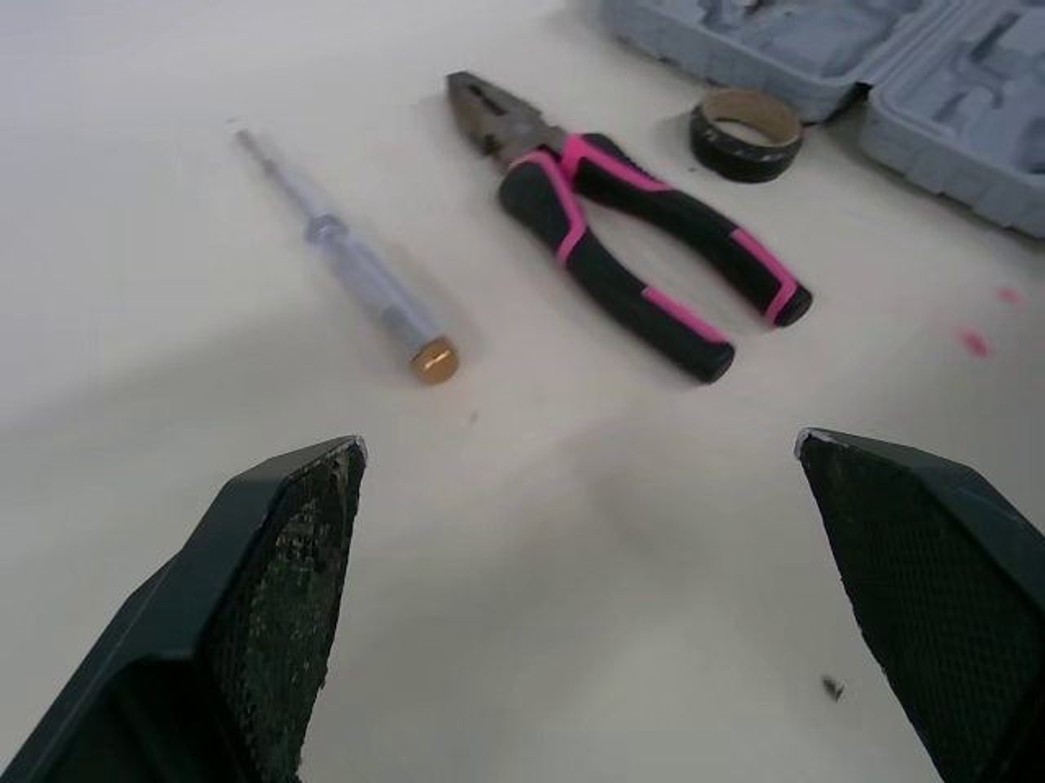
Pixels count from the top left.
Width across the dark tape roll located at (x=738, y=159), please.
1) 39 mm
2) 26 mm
1

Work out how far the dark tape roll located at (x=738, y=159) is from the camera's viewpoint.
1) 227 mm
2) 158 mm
1

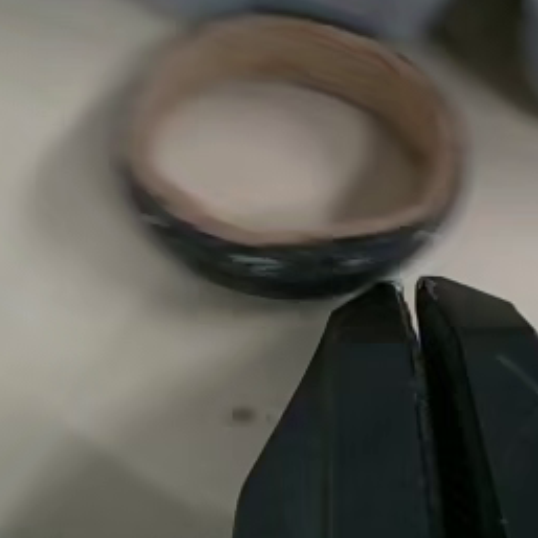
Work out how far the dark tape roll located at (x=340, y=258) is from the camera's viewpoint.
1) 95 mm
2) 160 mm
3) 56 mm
1

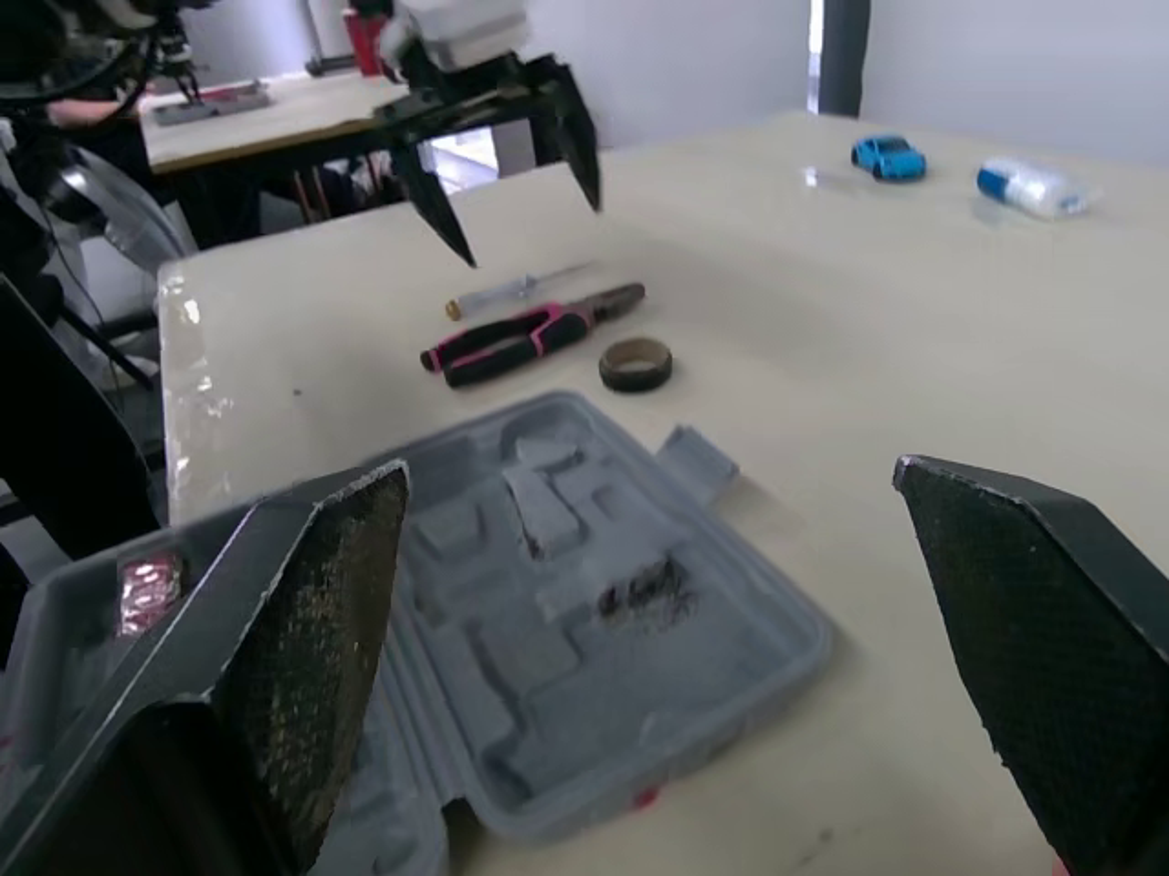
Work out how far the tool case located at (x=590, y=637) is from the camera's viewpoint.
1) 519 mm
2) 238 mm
2

